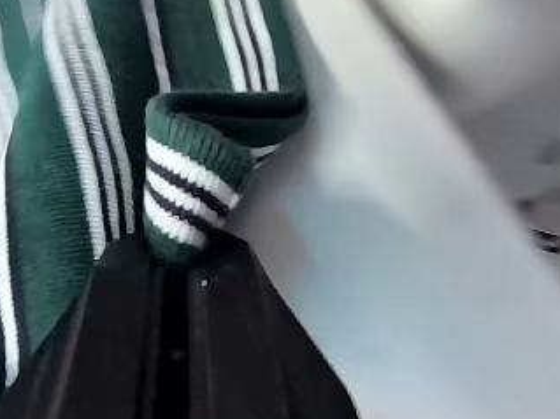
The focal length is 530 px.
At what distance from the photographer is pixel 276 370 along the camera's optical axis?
0.205ft

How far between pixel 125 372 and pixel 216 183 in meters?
0.031

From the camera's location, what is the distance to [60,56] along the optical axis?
0.356 feet

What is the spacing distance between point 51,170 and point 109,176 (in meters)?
0.011

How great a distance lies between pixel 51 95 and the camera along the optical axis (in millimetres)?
104

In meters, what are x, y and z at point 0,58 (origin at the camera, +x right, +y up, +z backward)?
(-0.078, 0.043, -0.139)

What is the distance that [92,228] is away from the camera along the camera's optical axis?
0.307 ft

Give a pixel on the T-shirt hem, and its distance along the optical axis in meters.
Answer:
(186,184), 0.077 meters

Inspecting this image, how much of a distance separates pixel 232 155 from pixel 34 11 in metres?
0.098

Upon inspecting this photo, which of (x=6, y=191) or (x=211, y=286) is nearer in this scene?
(x=211, y=286)

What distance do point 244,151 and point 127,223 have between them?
2.8 cm

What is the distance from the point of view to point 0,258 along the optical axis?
89 millimetres

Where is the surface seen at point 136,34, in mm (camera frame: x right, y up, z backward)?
(-32, 39, -115)

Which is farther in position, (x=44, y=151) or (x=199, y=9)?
(x=199, y=9)

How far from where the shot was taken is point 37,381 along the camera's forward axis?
59 millimetres

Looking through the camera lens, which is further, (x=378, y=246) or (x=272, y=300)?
(x=378, y=246)

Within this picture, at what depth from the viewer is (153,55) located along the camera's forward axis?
115mm

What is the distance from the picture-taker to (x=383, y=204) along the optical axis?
0.405 feet
